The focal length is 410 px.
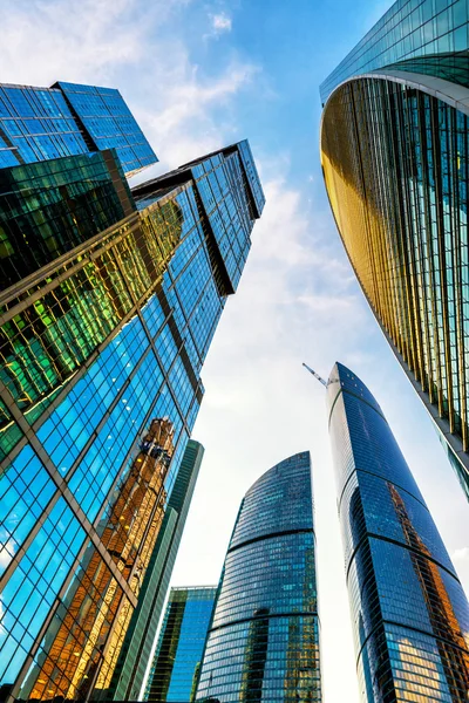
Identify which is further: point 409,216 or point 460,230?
point 409,216

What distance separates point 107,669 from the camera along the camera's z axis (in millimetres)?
43500

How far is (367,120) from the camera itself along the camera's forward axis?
160 ft

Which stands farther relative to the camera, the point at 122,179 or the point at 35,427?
the point at 122,179

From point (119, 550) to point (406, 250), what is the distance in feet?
152

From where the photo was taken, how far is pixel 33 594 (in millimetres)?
31703

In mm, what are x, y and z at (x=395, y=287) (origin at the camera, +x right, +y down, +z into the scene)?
(20815, -8250, 53375)

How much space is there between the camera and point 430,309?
41625mm

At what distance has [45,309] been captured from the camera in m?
38.0

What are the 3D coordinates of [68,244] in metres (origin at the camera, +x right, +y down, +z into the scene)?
(-16.83, -10.88, 41.94)

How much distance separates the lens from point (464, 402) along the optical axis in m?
38.6

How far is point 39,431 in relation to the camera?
1378 inches

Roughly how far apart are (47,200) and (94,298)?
38.1 feet

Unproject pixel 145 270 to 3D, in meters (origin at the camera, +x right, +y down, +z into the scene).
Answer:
(-12.71, -11.70, 59.38)

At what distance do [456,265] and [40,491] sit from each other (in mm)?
38322

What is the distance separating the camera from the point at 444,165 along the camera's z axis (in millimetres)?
30703

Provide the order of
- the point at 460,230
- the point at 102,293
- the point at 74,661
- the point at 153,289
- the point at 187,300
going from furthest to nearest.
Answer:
the point at 187,300
the point at 153,289
the point at 102,293
the point at 74,661
the point at 460,230

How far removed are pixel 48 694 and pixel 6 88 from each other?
8347cm

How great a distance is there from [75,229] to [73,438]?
21338mm

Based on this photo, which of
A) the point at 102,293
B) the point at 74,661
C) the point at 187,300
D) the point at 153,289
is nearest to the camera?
the point at 74,661

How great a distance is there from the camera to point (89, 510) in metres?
41.3

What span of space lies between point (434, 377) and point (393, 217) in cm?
1861
